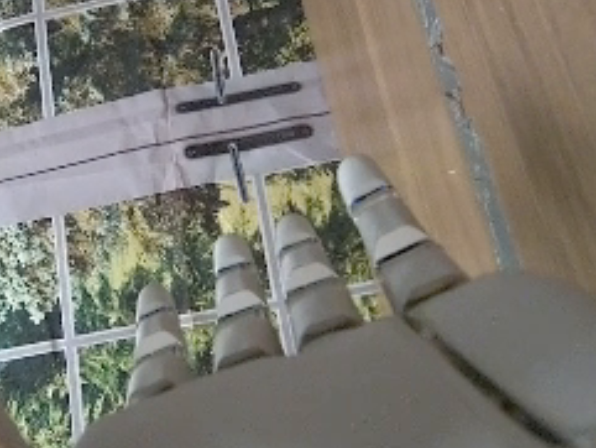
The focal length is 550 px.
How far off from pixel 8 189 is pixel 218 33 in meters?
0.26

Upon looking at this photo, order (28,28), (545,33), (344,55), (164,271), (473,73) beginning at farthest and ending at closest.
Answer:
(28,28), (164,271), (344,55), (473,73), (545,33)

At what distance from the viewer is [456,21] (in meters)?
0.26

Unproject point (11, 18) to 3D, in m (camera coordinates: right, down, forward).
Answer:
(-0.319, -0.212, 0.556)

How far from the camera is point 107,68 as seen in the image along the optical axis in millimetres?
546

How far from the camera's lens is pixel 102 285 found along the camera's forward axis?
492 millimetres

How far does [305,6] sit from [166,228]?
24.9cm

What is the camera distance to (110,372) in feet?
1.56

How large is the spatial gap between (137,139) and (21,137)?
0.410 feet

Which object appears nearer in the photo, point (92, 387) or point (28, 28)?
point (92, 387)

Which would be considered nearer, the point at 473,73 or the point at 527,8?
the point at 527,8

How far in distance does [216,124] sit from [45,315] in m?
0.24

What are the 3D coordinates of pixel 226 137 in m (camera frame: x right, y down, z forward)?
(-0.074, -0.078, 0.539)

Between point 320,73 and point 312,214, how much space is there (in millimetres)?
133

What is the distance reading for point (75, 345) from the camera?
47.7 cm

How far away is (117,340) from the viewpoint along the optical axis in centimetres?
48.2

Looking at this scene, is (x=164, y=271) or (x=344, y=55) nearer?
(x=344, y=55)

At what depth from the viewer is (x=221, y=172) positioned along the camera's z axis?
52.9 cm

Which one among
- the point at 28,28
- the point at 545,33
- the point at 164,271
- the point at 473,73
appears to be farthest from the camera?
the point at 28,28

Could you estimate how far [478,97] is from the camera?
0.838 ft

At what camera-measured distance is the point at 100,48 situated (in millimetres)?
552

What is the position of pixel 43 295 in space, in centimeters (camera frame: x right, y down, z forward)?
(-24.2, 6.3, 48.4)

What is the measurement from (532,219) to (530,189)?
11mm
